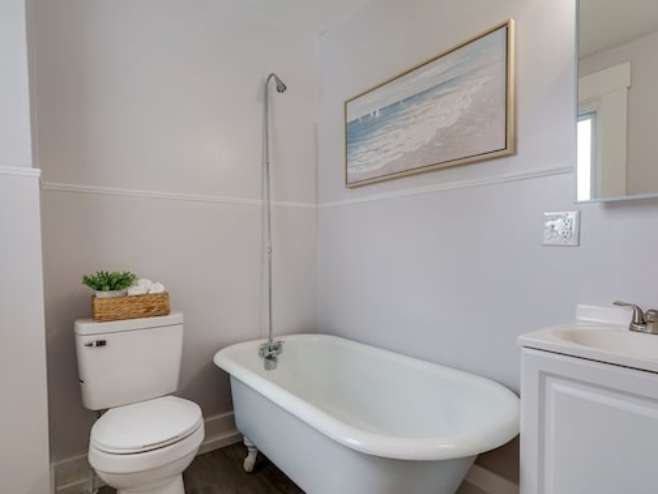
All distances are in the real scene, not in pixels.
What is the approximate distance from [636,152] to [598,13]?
49 centimetres

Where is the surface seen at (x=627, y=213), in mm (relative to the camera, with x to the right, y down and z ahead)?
(970, -108, 1176)

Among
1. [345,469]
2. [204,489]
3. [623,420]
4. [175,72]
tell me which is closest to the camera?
[623,420]

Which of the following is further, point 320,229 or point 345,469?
point 320,229

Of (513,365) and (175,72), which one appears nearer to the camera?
(513,365)

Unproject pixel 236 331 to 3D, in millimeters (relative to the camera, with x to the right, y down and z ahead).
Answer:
(-550, 511, 2297)

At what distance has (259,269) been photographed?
7.81 feet

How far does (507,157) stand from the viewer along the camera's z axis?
4.99 ft

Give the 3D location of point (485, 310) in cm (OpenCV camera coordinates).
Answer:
(67, 27, 157)

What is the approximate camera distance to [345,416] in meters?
2.01

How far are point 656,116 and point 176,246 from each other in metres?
2.12

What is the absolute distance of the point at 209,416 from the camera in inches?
86.0

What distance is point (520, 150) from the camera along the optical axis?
1.48 m

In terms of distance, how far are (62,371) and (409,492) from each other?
1.67 metres

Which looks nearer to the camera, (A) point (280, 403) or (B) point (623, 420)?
(B) point (623, 420)

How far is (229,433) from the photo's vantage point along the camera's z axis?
7.35 ft

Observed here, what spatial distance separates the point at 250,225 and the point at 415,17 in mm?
1439

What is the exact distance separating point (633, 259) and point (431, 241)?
817mm

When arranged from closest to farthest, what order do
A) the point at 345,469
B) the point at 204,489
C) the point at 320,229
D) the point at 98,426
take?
the point at 345,469, the point at 98,426, the point at 204,489, the point at 320,229

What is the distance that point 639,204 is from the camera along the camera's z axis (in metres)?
1.15

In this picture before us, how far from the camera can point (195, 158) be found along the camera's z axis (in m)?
2.17

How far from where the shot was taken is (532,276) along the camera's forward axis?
1.42 m

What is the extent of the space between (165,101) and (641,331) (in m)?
2.32
